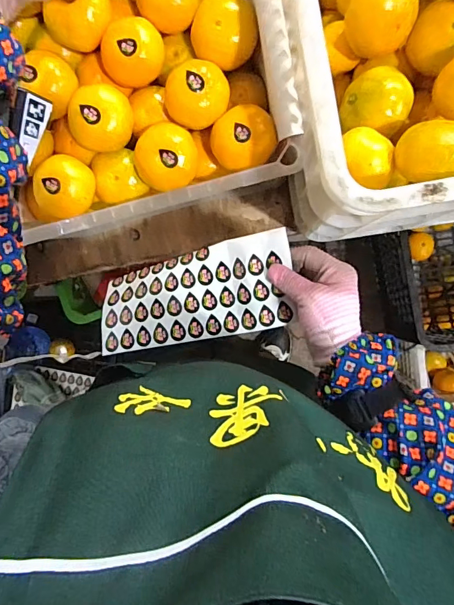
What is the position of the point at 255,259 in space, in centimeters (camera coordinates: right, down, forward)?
(2.9, -4.6, 44.0)

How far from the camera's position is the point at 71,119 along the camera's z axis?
0.430 meters

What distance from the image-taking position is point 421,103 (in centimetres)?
42.0

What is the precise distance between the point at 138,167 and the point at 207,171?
81 millimetres

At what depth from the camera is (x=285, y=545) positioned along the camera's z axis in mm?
145

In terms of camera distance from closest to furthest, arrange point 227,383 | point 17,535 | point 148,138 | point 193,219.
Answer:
1. point 17,535
2. point 227,383
3. point 148,138
4. point 193,219

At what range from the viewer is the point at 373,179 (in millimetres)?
374

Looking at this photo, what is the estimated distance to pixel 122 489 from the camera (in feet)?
0.675

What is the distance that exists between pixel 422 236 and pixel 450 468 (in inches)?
30.17

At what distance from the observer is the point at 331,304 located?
1.303 feet

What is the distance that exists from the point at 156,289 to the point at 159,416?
0.226m

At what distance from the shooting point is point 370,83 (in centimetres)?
38.1

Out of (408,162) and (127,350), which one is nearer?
(408,162)

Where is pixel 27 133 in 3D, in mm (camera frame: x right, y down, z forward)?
(-170, -144, 336)

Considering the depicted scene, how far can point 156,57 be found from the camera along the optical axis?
16.78 inches

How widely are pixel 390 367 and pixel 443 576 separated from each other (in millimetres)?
182

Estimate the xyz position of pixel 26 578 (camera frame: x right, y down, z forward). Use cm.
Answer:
(-8.1, 11.0, 16.2)

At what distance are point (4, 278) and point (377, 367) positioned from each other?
0.317 meters

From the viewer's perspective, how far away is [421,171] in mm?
346

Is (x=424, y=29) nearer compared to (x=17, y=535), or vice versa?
(x=17, y=535)

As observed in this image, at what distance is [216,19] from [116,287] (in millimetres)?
309

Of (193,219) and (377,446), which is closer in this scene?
(377,446)

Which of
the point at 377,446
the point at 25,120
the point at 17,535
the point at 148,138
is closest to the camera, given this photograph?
the point at 17,535
